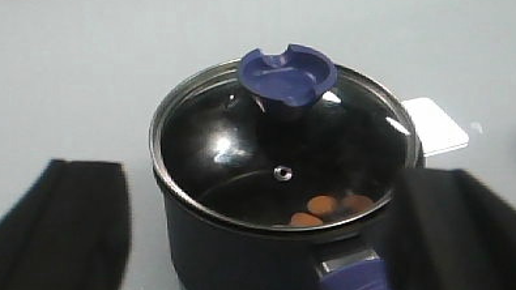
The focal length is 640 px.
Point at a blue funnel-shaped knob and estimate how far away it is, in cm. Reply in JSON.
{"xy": [290, 79], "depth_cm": 39.8}
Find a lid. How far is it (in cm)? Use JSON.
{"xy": [288, 105], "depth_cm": 37.1}
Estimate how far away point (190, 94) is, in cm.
44.8
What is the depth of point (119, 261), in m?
0.104
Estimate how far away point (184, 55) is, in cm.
69.5
